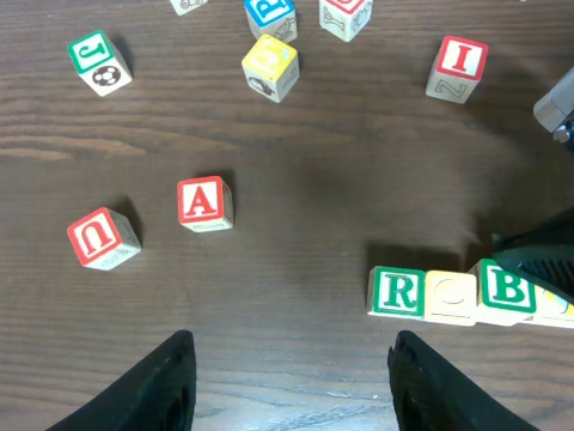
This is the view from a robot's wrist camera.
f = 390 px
In the photo, the yellow-faced wooden cube at (450, 286) is found to the right of the gripper.
To be level with the yellow-topped cube at (269, 64), the gripper must still advance 223 millimeters.
In image space, the end effector points at the yellow-topped cube at (269, 64) after moving up.
To reach the yellow-topped cube at (269, 64), the hand has to go left.
